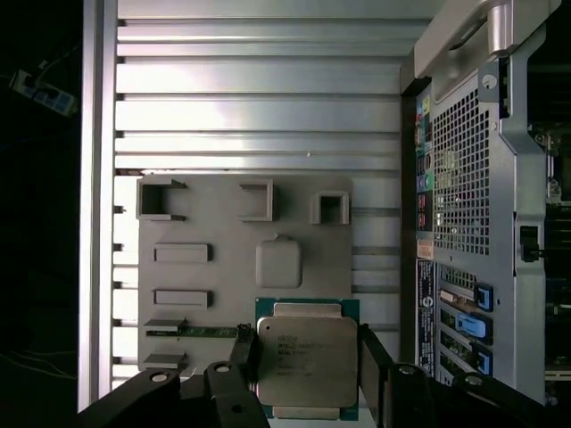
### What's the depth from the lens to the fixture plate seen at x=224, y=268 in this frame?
14.2 inches

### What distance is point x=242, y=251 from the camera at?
14.2 inches

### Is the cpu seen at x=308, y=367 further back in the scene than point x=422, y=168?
no

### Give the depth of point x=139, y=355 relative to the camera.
14.3 inches

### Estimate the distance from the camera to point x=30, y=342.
47.7 inches

